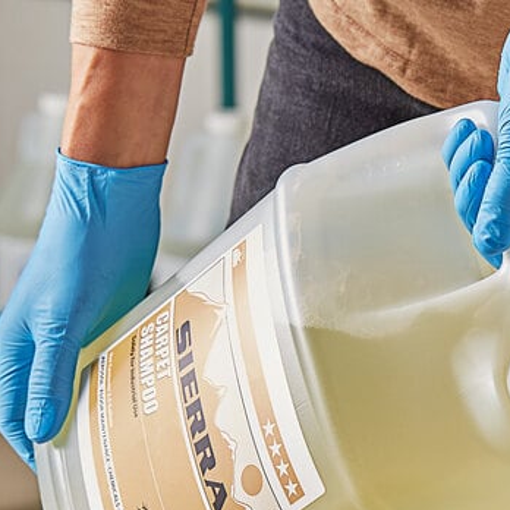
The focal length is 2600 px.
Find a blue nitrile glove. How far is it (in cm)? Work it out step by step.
Pixel: (74, 290)
Edge pixels: (9, 440), (126, 170)
Apparent span = √((126 − 9)² + (440 − 170)²) = 294 px
Real span ≈ 15.6 cm
Distance = focal length × real span ÷ apparent span = 2600 × 15.6 ÷ 294 = 138.0 cm
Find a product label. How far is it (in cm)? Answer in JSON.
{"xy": [194, 435], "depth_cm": 118.1}
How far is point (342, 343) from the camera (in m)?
1.12
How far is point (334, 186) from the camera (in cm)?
117.0
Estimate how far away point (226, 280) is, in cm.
119.2
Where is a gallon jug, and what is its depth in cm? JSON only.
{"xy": [318, 441], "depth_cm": 112.1}
